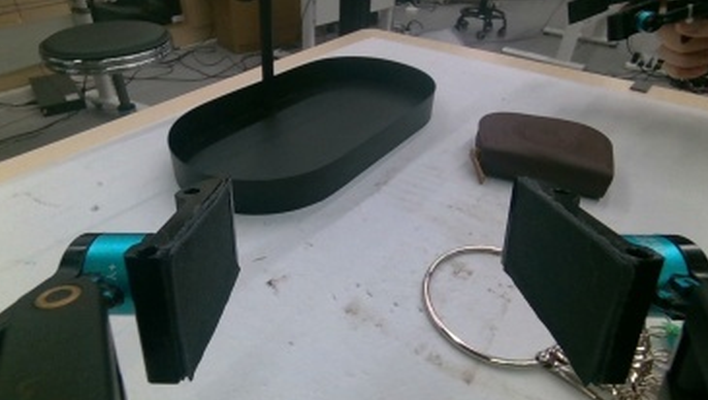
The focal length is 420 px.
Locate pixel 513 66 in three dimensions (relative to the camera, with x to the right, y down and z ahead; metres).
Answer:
(0.223, -0.187, 0.602)

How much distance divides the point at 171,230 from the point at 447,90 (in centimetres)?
47.7

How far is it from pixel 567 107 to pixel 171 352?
0.51m

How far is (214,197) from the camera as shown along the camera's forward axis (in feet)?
0.31

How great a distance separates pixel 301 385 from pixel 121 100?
1199 mm

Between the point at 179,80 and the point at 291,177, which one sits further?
the point at 179,80

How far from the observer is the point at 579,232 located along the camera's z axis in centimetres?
8.3

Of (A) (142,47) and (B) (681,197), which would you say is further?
(A) (142,47)

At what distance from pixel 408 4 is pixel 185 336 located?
379.9 cm

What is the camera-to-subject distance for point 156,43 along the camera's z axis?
3.379ft

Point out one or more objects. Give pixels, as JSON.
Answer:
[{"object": "key ring", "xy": [464, 303]}]

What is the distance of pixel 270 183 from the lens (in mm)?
287

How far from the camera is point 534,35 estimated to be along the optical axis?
3006mm

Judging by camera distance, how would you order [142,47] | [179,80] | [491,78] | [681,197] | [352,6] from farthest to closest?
[179,80], [352,6], [142,47], [491,78], [681,197]

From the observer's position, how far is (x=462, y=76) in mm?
550

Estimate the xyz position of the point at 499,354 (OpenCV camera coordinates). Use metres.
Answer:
(0.075, 0.080, 0.220)

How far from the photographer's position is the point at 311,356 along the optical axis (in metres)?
0.21

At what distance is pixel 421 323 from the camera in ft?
0.76
